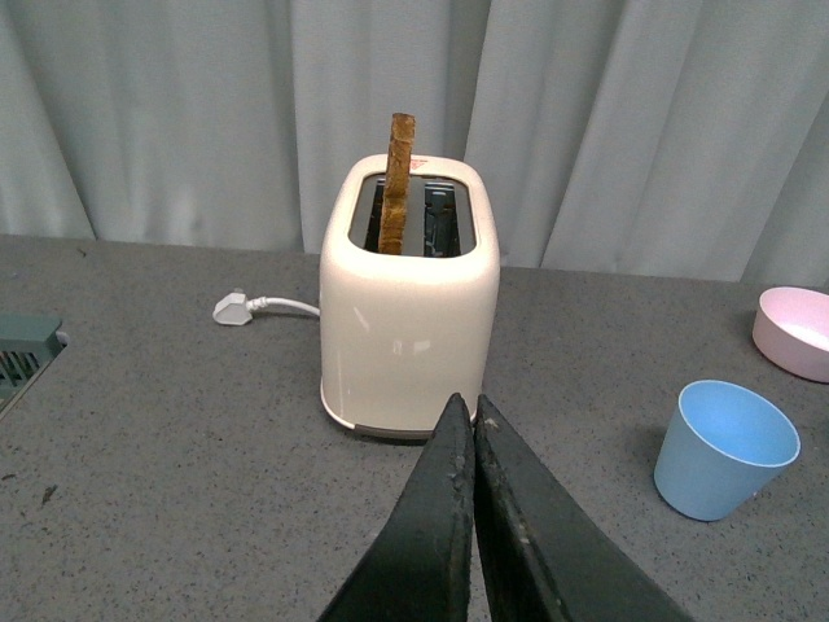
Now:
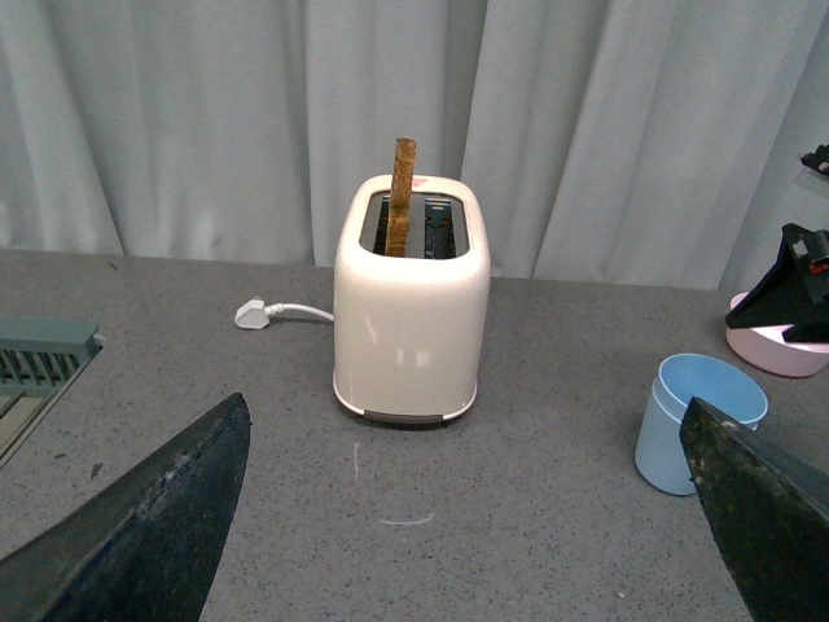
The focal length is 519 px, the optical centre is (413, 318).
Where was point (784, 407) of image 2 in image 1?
[819, 418]
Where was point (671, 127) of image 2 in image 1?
[700, 103]
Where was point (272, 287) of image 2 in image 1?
[256, 276]
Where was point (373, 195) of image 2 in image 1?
[366, 178]
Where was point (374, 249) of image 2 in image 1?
[366, 243]
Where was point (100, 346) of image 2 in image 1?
[63, 344]
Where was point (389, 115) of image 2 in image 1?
[385, 87]
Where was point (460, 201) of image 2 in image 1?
[465, 186]
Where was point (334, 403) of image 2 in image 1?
[322, 413]
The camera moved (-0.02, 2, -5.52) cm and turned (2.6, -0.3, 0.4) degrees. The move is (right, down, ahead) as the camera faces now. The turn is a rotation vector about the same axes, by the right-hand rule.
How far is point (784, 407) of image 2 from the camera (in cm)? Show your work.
Same point in image 1: (819, 418)
Lens distortion: small
With the camera's turn undone = (819, 418) rotated by (-2.6, 0.3, -0.4) degrees = (828, 440)
Parallax in x = 828 - 784 = 44 px
Pixels from centre = 828 - 413 = 415 px
Depth = (focal length · move right - pixels from centre · move ahead) / parallax = (519 · (-0.02) - 415 · (-5.52)) / 44 = (-10.38 - (-2290.8)) / 44 = 2280.42 / 44 = 51.8 cm
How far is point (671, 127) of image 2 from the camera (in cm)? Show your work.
Same point in image 1: (700, 103)
Lens distortion: small
With the camera's turn undone = (700, 103) rotated by (-2.6, 0.3, -0.4) degrees = (697, 128)
Parallax in x = 697 - 671 = 26 px
Pixels from centre = 697 - 413 = 284 px
Depth = (focal length · move right - pixels from centre · move ahead) / parallax = (519 · (-0.02) - 284 · (-5.52)) / 26 = (-10.38 - (-1567.68)) / 26 = 1557.3 / 26 = 59.9 cm
